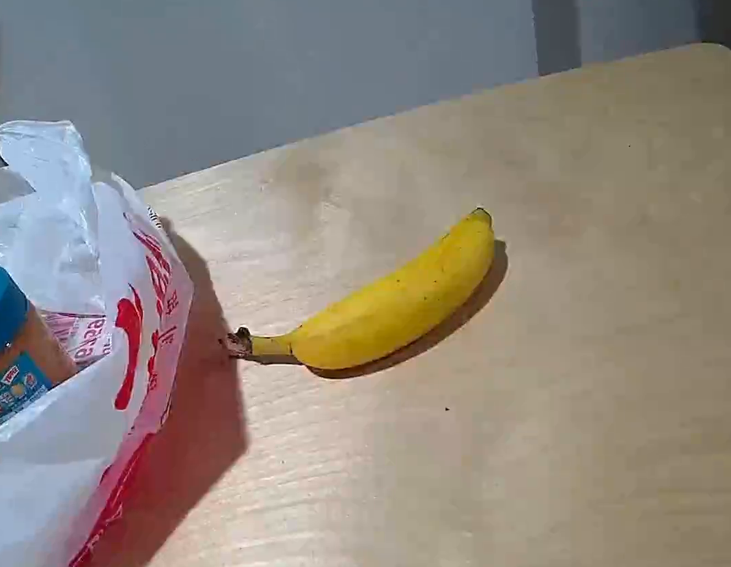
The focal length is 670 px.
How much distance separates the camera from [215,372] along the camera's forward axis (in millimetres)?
363

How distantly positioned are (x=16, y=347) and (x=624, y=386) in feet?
0.940

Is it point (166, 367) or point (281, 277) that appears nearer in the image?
point (166, 367)

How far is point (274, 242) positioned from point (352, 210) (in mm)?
57

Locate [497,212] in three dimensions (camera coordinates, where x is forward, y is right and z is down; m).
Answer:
(0.421, 0.081, -0.044)

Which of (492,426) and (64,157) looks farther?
(64,157)

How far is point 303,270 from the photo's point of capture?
42.2 centimetres

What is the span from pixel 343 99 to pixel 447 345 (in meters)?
1.256

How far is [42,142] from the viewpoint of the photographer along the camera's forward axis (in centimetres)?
42.6

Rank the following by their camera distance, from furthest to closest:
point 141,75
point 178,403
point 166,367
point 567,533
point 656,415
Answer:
point 141,75, point 178,403, point 166,367, point 656,415, point 567,533

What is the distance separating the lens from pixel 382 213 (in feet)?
1.488

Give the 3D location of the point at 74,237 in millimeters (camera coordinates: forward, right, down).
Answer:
(420, -185, -34)

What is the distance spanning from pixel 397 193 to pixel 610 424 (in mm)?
240

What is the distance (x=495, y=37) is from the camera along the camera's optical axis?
146.9 cm

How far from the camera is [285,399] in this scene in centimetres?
33.2

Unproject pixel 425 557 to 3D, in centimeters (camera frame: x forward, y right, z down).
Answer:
(24.5, 2.5, 10.4)

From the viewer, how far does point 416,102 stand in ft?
5.030

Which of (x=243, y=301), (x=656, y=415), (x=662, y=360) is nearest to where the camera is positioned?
(x=656, y=415)

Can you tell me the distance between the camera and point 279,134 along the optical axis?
1.726 meters

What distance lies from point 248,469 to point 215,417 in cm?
4.5

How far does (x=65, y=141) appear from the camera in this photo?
0.430m

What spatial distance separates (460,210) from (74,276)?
25.3 centimetres
